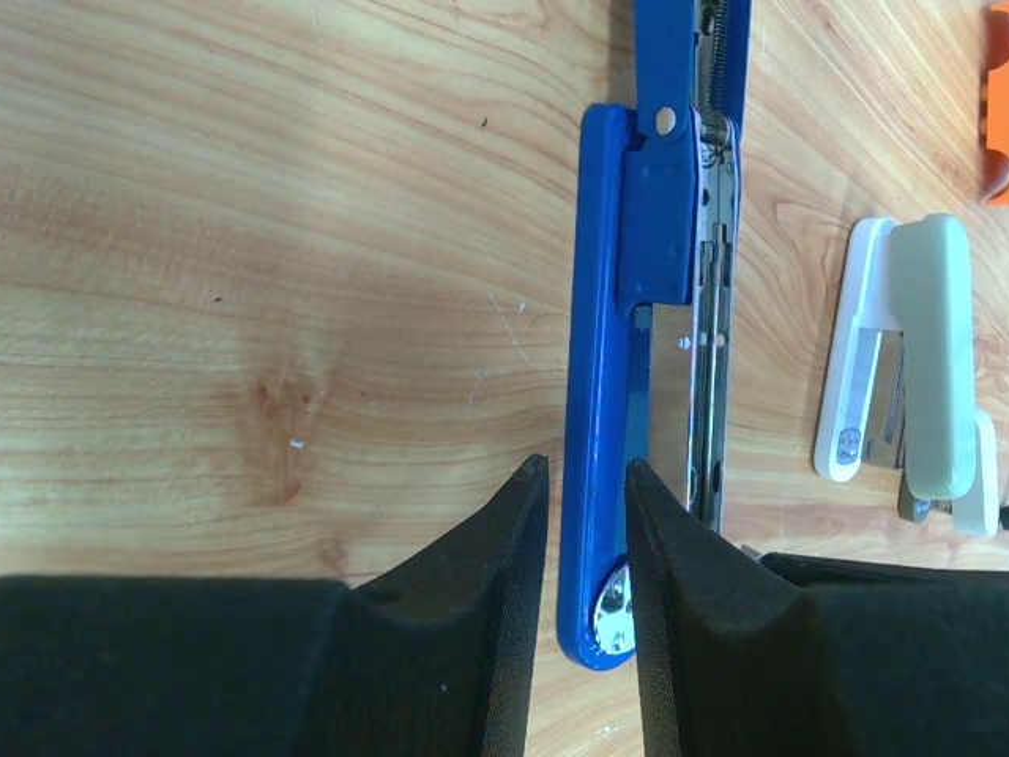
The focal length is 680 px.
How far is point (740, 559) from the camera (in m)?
0.090
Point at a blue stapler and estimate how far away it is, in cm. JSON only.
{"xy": [661, 188], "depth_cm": 15.8}
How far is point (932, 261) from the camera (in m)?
0.244
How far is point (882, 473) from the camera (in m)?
0.330
